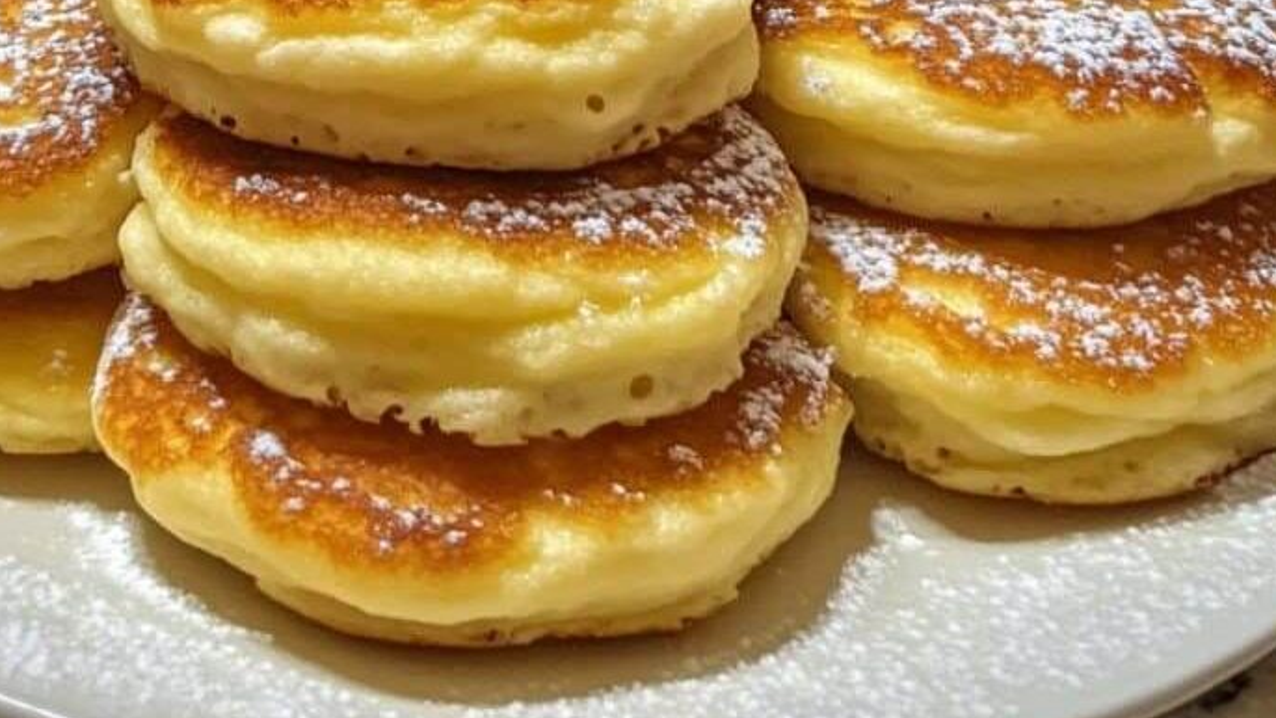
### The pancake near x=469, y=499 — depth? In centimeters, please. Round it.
46 centimeters

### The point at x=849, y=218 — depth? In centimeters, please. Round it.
51 centimeters

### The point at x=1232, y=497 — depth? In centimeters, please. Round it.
48 centimeters

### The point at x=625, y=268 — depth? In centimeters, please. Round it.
46 centimeters

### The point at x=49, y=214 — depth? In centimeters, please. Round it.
49 centimeters

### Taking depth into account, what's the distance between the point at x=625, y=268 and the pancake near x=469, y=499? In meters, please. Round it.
0.04 meters

